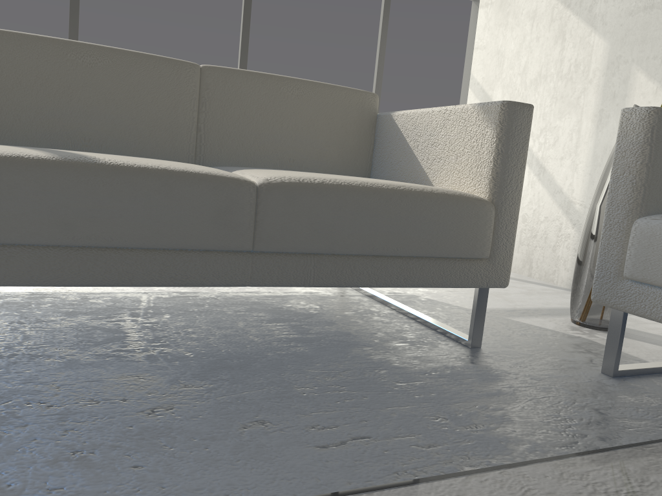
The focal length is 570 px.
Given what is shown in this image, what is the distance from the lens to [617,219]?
1.25m

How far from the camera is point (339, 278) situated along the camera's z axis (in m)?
1.19

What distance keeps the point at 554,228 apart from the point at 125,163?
200 cm

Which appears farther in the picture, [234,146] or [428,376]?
[234,146]

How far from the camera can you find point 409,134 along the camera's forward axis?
1.66 m

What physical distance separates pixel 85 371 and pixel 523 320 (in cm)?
125

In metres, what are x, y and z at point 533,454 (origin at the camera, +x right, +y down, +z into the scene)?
(0.31, 0.31, 0.86)

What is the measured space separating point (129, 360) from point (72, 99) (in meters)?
0.75

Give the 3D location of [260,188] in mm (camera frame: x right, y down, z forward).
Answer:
(-133, -112, 1085)

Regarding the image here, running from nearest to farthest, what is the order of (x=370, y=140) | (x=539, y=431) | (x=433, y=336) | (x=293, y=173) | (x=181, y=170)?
(x=539, y=431) < (x=181, y=170) < (x=293, y=173) < (x=433, y=336) < (x=370, y=140)

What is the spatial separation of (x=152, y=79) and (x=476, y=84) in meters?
1.96

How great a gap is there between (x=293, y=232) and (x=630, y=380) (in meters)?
0.81

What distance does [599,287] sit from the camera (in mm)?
1288

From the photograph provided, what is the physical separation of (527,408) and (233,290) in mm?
988

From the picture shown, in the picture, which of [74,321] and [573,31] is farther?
[573,31]

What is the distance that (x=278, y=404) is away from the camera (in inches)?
37.5

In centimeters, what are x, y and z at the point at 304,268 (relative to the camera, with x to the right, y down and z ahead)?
(-5, 4, 115)

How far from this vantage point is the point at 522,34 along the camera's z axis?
2.70 metres

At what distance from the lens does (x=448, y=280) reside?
51.5 inches

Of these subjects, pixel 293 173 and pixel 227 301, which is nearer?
pixel 293 173

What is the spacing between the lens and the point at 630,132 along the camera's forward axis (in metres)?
1.23

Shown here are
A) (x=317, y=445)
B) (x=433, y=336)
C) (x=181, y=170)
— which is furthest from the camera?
(x=433, y=336)

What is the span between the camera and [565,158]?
2.44m
